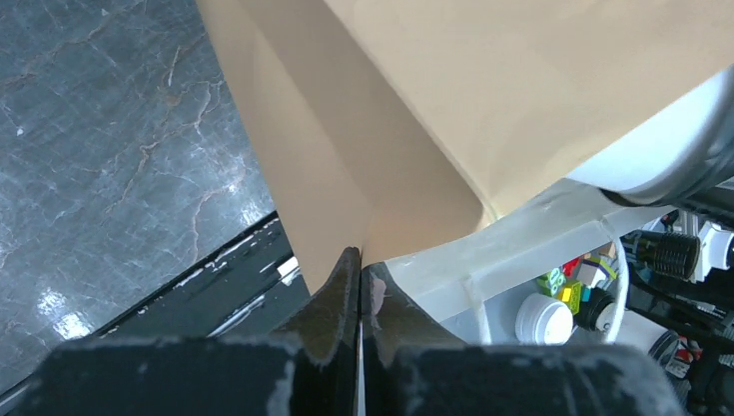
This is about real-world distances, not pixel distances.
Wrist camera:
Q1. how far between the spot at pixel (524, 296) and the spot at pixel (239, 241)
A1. Approx. 21 inches.

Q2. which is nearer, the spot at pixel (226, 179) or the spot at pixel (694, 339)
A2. The spot at pixel (226, 179).

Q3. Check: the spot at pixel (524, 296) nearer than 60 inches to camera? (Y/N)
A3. Y.

